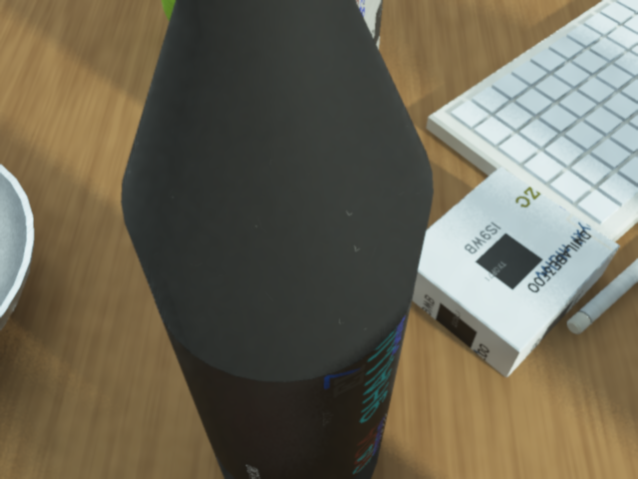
**From the camera, how far is the box located at <507, 268>?**
33.8 centimeters

**Farther one, the spot at <271, 244> or the spot at <446, 386>?**
The spot at <446, 386>

**Please verify whether the lens is less than 10 centimeters from the spot at <610, 379>. (yes/no)**
No

**quick q: the spot at <74, 34> farther from cam than the spot at <633, 169>? (yes/no)**
Yes

**How far is the spot at <92, 49> from me, looking through this camera?**
48.0 centimeters

**Find the real distance, not the image one, between the box located at <507, 268> and the spot at <221, 435>.**
17.4 centimeters

**Please determine how far apart the spot at <610, 379> and the spot at <446, 386> are.**
8.1 centimeters

**What is the depth value of the spot at <221, 435>?**
22.8 centimeters

